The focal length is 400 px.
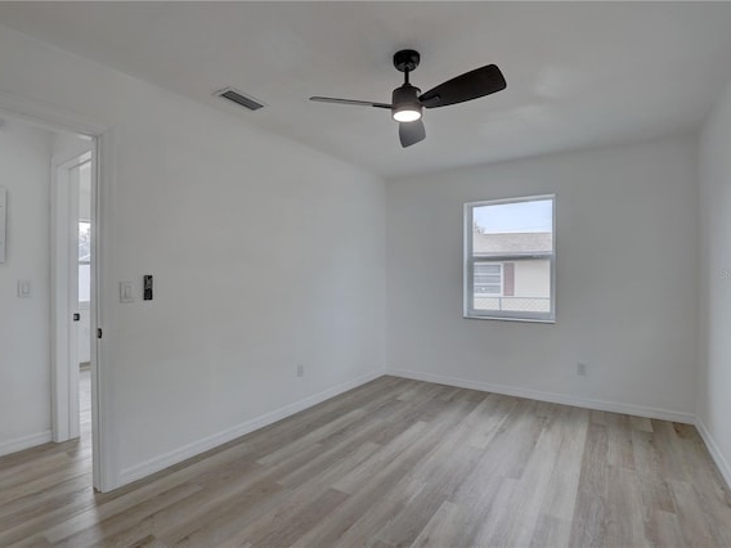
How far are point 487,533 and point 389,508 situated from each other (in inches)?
20.7

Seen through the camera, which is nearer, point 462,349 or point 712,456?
point 712,456

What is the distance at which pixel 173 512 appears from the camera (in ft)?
7.20

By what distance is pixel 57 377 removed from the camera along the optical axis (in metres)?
3.04

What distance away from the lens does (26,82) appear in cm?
207

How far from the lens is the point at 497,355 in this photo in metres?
4.46

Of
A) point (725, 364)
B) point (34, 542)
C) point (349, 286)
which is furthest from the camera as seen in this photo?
point (349, 286)

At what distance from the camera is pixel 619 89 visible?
107 inches

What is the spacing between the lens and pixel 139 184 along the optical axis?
2.56 m

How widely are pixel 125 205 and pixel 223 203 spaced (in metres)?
0.74

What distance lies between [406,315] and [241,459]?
2758 millimetres

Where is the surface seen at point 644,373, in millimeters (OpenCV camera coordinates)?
(2555, 916, 3787)

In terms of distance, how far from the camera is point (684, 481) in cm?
261

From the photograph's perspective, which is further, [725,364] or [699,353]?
[699,353]

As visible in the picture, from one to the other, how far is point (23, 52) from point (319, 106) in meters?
1.69

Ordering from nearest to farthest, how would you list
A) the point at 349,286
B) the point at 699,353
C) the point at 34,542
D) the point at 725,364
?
the point at 34,542 → the point at 725,364 → the point at 699,353 → the point at 349,286

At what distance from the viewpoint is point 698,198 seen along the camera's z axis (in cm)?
354

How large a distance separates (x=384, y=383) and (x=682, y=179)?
139 inches

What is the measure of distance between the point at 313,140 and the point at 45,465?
323 cm

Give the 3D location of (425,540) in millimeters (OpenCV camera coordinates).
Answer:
(294, 1321, 2007)

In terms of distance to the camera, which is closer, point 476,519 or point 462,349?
point 476,519

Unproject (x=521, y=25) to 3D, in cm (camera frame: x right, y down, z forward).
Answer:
(77, -123, 202)

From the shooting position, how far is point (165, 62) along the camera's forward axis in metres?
2.34
